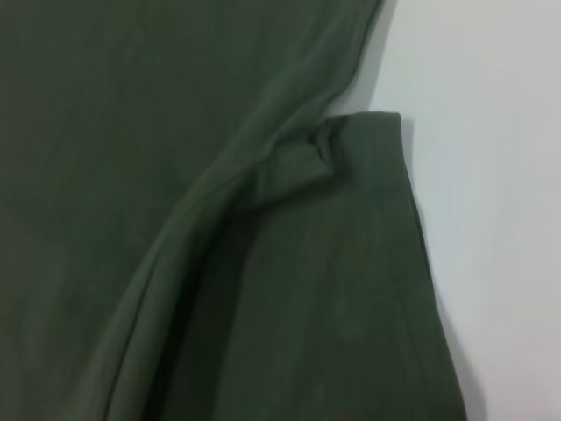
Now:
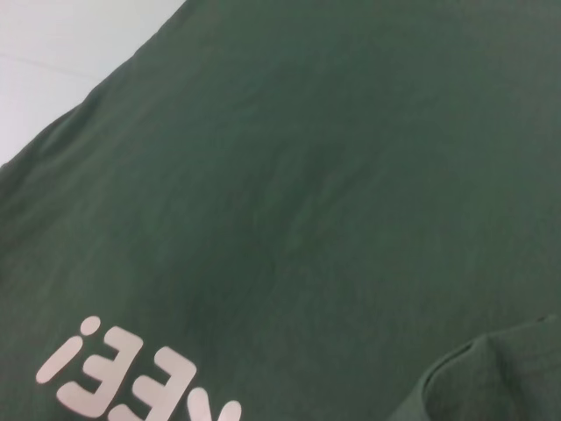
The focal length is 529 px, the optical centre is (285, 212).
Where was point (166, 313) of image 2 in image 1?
out of view
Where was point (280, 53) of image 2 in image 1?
out of view
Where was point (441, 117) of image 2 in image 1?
out of view
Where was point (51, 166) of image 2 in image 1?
out of view
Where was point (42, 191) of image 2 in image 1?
out of view
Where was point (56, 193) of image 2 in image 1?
out of view
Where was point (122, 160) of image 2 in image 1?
out of view
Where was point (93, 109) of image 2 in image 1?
out of view
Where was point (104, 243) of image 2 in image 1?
out of view
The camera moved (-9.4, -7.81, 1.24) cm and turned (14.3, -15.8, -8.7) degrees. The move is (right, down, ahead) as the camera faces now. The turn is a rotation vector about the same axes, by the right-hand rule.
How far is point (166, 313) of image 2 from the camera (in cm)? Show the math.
In image 1: out of view, so can't triangulate
Depth by eye ~ 34.3 cm
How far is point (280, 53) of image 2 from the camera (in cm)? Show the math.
In image 1: out of view, so can't triangulate
Depth by eye ~ 50.2 cm
